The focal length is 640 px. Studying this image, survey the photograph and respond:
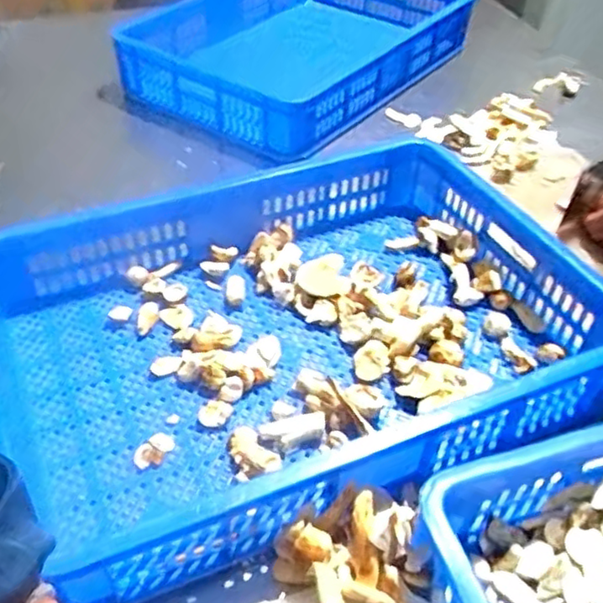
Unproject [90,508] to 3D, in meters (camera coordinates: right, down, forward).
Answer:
(-0.189, 0.185, 0.550)

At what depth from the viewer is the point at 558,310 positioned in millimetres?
720

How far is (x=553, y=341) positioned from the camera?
724mm

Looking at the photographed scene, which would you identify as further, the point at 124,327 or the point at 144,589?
the point at 124,327

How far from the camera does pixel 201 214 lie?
0.809m

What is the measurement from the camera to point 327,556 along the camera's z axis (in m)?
0.479

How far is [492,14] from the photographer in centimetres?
143.5

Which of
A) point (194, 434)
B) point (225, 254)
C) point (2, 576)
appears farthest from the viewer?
point (225, 254)

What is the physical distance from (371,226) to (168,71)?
0.455 meters

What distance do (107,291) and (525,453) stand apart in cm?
50.8

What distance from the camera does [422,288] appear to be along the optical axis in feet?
2.569

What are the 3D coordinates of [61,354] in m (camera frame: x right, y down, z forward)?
(-0.263, 0.059, 0.687)

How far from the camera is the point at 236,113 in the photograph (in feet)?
3.347

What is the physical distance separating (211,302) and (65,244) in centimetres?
17.6

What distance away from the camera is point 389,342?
0.689m

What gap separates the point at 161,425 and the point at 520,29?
50.27 inches

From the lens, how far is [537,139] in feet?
3.565

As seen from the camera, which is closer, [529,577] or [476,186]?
[529,577]

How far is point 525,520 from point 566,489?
4.5cm

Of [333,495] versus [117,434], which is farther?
[117,434]

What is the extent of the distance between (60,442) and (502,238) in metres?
0.573

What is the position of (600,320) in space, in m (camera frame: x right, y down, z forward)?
(0.314, 0.021, 0.681)

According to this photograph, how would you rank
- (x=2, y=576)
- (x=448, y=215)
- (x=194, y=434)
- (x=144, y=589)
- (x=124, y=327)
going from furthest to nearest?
1. (x=448, y=215)
2. (x=124, y=327)
3. (x=194, y=434)
4. (x=144, y=589)
5. (x=2, y=576)
